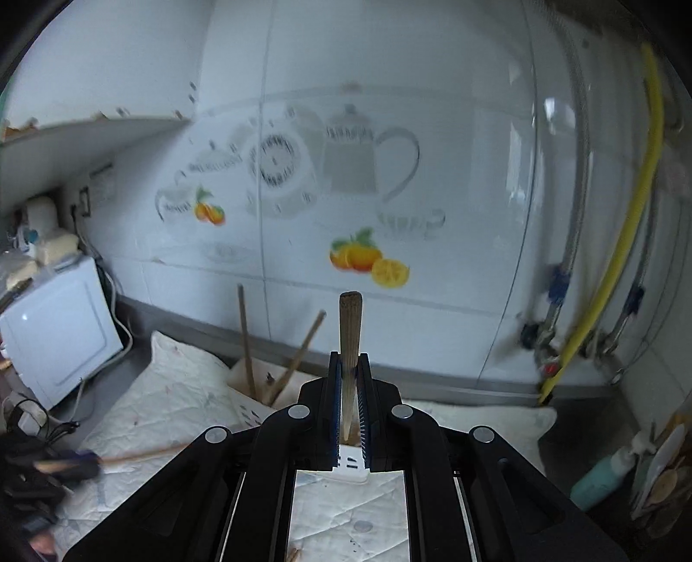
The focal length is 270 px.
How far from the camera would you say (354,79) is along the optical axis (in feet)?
0.747

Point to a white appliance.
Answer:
(56, 329)

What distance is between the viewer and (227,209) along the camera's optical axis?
0.338 metres

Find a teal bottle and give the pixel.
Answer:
(601,480)

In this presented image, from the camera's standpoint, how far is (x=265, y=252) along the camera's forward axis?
0.351 meters

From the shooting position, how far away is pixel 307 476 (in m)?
0.310

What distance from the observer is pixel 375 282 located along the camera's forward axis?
329 mm

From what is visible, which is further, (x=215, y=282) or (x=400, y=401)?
(x=215, y=282)

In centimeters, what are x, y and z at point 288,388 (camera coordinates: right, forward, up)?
(-7.2, 31.8, -11.9)

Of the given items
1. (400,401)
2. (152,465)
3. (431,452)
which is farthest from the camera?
(152,465)

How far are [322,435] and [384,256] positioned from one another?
0.260 m

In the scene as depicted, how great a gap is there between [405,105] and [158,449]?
58.9cm

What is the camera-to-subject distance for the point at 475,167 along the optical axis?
9.40 inches

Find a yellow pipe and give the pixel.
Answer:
[623, 242]

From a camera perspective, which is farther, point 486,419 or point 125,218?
point 125,218

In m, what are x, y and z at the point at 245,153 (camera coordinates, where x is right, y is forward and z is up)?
(-0.131, 0.296, 0.184)

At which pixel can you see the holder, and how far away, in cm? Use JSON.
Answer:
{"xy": [255, 404], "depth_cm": 27.2}

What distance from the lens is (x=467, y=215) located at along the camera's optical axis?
0.866 feet

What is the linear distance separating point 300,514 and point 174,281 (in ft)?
1.461

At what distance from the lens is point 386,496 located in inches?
11.15

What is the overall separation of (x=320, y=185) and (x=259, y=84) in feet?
0.552
